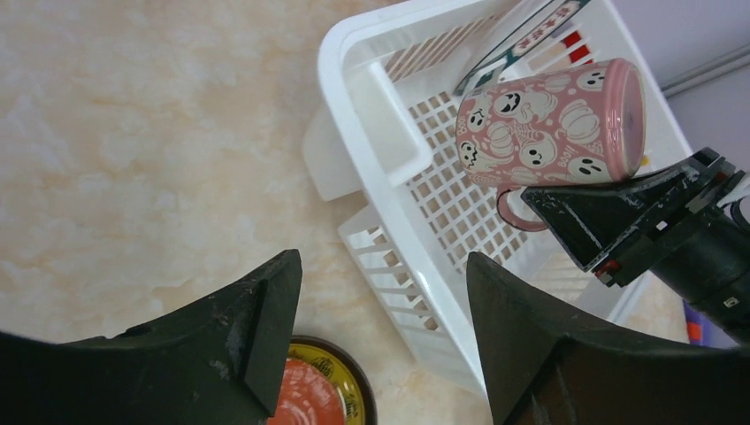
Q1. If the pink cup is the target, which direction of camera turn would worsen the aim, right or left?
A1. left

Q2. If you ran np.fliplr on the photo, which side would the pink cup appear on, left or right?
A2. left

